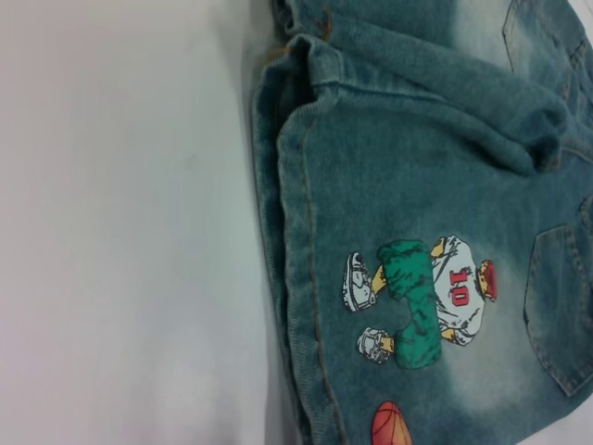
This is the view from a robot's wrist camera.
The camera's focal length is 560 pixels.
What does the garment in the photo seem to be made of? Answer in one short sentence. It seems to be made of blue denim.
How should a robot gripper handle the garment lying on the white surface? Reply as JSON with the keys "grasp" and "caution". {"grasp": "pinch a raised fold or the thick stitched edge", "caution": "lift slowly, since the cloth is limp and will change shape"}
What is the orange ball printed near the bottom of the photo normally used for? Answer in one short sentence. It is normally used for playing basketball.
Distance to the surface at (x=208, y=28) exceeds distance to the surface at (x=66, y=236) by how much? Round it. Tell me briefly. By about 5 centimeters.
What's the camera depth reading for the surface at (x=473, y=109)? Round it. Tell me briefly. It's 29 centimeters away.
Give me the depth of the spot at (x=292, y=279). Round it. Tell me briefly. Somewhere near 20 centimeters.
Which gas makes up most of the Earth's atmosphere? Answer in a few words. Nitrogen
